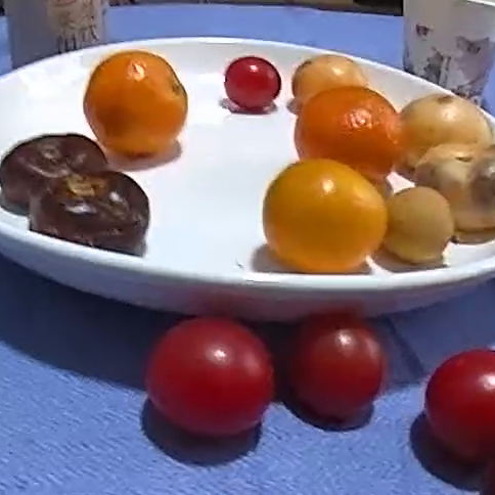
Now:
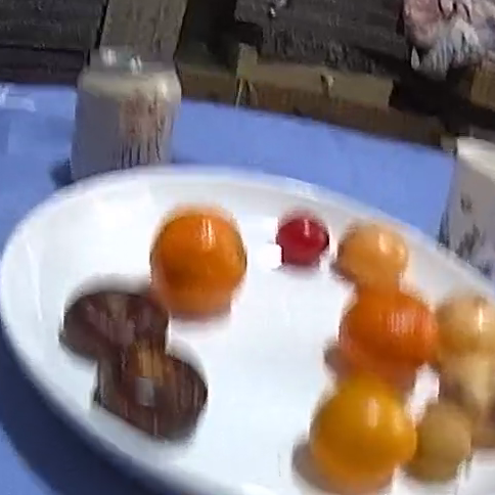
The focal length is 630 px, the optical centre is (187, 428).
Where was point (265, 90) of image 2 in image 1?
hidden
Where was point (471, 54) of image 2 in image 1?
out of view
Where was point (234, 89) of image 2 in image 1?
hidden
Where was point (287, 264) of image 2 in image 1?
[240, 108]
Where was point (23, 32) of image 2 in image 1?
out of view
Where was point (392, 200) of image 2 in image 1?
[353, 55]
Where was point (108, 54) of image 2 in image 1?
out of view
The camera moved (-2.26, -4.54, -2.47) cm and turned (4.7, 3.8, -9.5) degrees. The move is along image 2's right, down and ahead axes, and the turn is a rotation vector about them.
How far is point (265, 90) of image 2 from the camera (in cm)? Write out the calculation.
Same point in image 1: hidden, so can't triangulate
Depth ≈ 118.6 cm
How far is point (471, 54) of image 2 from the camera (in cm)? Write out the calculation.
Same point in image 1: out of view, so can't triangulate
Depth ≈ 103.9 cm
